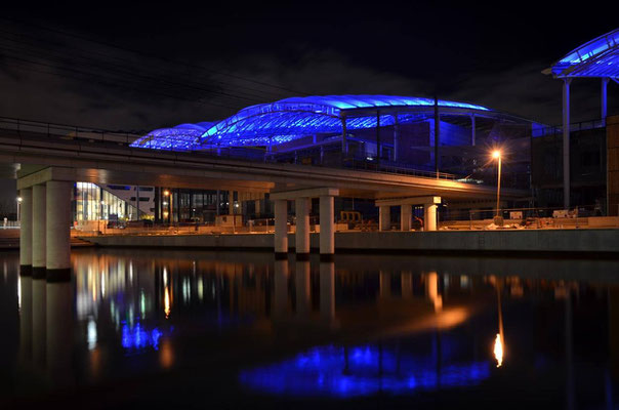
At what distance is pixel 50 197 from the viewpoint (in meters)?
25.8

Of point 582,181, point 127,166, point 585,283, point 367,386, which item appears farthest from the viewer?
point 582,181

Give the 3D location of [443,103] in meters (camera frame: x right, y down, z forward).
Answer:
(21.14, -16.12, 79.62)

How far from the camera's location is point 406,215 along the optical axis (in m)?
53.5

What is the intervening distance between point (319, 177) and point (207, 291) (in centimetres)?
2083

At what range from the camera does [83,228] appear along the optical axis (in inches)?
3019

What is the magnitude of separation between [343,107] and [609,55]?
117 feet

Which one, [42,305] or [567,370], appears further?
[42,305]

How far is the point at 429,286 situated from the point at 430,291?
5.51ft

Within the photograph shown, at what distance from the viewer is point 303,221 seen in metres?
42.5

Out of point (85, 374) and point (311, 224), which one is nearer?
point (85, 374)

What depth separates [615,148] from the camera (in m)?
43.8

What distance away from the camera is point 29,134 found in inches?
958

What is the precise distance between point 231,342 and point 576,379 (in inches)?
254

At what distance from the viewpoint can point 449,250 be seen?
132 ft

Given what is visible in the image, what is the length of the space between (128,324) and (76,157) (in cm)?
1600

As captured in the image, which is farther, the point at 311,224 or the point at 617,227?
the point at 311,224

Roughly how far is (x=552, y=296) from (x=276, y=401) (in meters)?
12.6

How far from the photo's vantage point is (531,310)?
13.9m

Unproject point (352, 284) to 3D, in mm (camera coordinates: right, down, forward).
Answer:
(1796, 3353, 21266)

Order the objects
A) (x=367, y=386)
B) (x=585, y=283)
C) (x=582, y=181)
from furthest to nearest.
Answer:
(x=582, y=181) → (x=585, y=283) → (x=367, y=386)

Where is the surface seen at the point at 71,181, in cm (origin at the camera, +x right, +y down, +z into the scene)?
(-1259, -122, 2661)

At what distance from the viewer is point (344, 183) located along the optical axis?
4141cm
